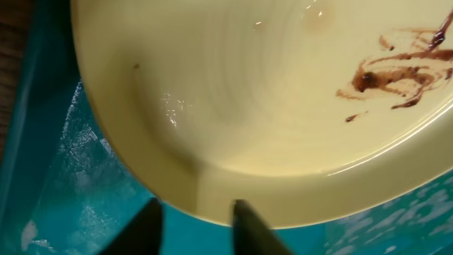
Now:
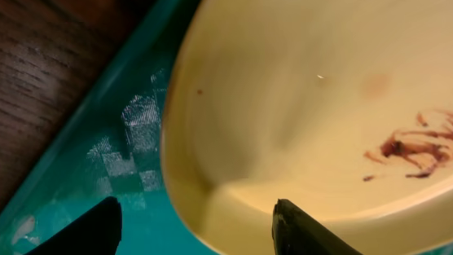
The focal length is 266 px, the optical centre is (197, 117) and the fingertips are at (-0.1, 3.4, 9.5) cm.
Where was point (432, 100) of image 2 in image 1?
[390, 19]
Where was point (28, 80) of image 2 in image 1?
out of view
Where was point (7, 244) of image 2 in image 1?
[19, 250]
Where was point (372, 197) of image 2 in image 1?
[363, 137]
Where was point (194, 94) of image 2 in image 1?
[131, 70]
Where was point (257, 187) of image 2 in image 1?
[243, 154]
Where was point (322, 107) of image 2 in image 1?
[272, 55]
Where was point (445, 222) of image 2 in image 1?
[447, 146]
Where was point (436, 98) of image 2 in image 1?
[393, 17]
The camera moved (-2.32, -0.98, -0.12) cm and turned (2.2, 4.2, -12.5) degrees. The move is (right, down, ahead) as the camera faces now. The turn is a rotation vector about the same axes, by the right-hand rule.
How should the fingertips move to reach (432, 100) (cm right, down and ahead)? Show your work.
In image 1: (390, 19)
Lens distortion: small
Without the rotation = (390, 19) rotated by (-2.2, -4.2, 12.5) degrees = (374, 74)
Shift in x = 374 - 432 = -58 px
Pixels from centre = 374 - 197 = 177 px
Depth = (focal length × move right - pixels from centre × move ahead) / shift = (266 × (-2.32) - 177 × (-0.12)) / (-58) = (-617.12 - (-21.24)) / (-58) = -595.88 / (-58) = 10.3 cm
Right of the camera = (x - centre x) × depth / focal length = (432 - 197) × 10.3 / 266 = 9.1 cm
Down from the camera = (y - centre y) × depth / focal length = (100 - 117) × 10.3 / 266 = -0.7 cm
From the fingertips = (right, down, depth) - fingertips = (9.1, -0.7, 10.3) - (-0.1, 3.4, 9.5) = (9.2, -4.1, 0.8) cm
If I closed now, would that point be between the fingertips? no
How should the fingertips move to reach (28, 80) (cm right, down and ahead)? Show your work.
In image 1: out of view, so can't triangulate
Estimated depth ≈ 8.5 cm
Right of the camera = (x - centre x) × depth / focal length = (28 - 197) × 8.5 / 266 = -5.4 cm
Down from the camera = (y - centre y) × depth / focal length = (80 - 117) × 8.5 / 266 = -1.2 cm
From the fingertips = (right, down, depth) - fingertips = (-5.4, -1.2, 8.5) - (-0.1, 3.4, 9.5) = (-5.3, -4.6, -1.0) cm
If I closed now, would that point be between the fingertips? no
